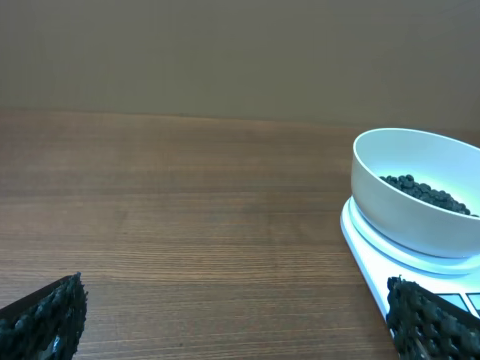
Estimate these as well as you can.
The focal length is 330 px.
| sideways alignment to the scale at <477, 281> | 216 mm to the right |
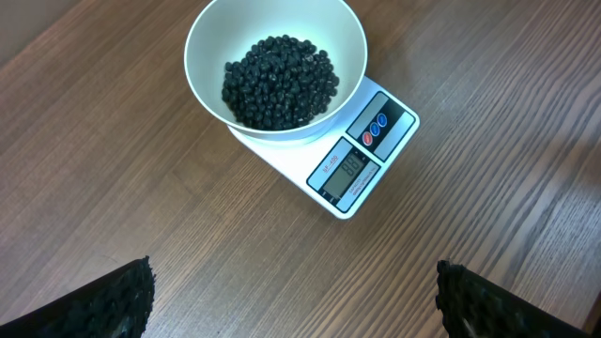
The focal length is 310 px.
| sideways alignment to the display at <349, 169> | 53 mm to the right |
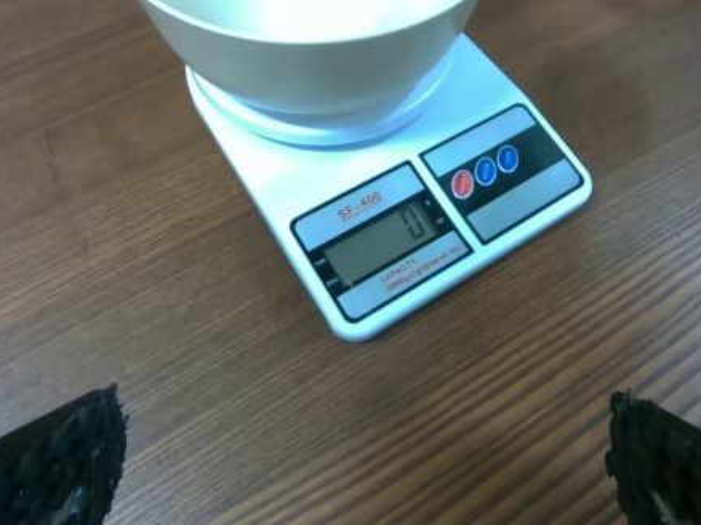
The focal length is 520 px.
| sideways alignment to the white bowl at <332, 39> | 15 mm to the left |
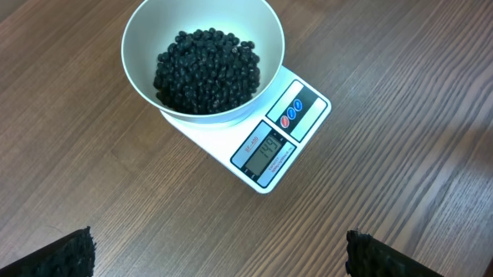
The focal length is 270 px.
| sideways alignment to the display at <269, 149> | 53 mm to the right |
